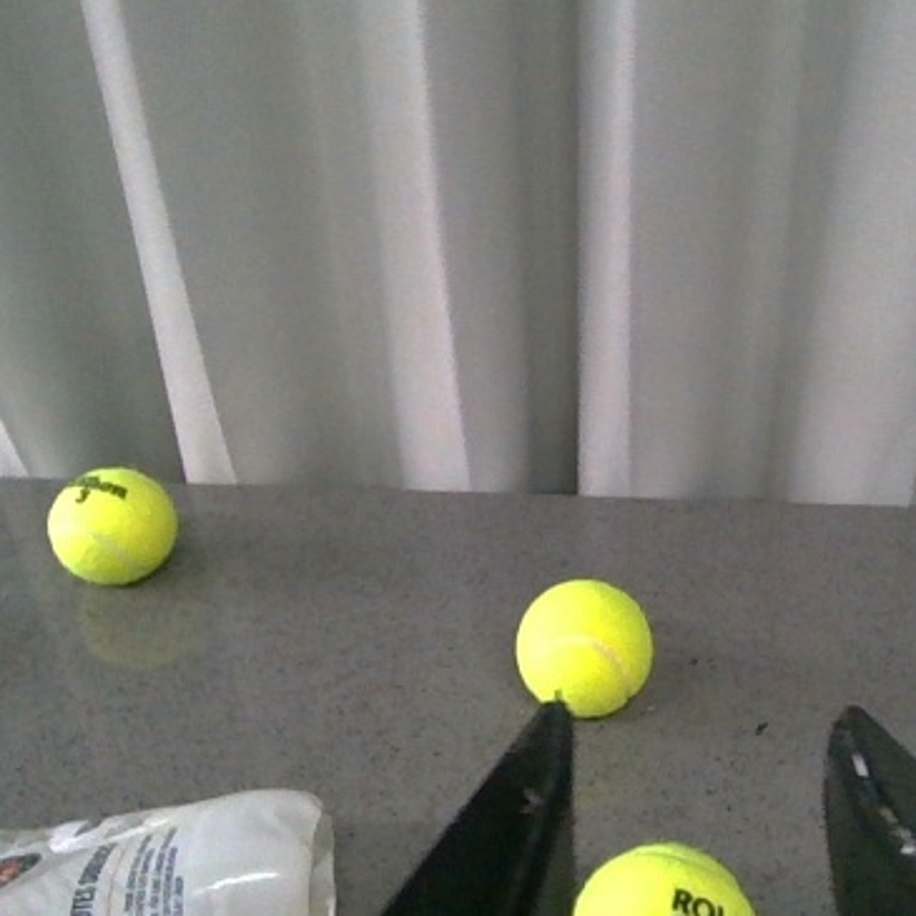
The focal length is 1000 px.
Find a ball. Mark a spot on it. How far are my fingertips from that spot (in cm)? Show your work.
Where the fingertips would meet: pixel (676, 730), depth ≈ 10.0 cm
Ball: pixel (583, 646), depth ≈ 47.9 cm
Ahead = object depth - fingertip depth = 47.9 - 10.0 = 37.9 cm
Right of the fingertips ≈ -1.5 cm
Down from the fingertips ≈ 4.4 cm
Straight-line distance = sqrt(ahead^2 + right^2 + down^2) = sqrt(37.9^2 + (-1.5)^2 + 4.4^2) = 38.2 cm
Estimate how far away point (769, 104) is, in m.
0.594
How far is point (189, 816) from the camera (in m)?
0.345
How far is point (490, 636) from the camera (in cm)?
57.2
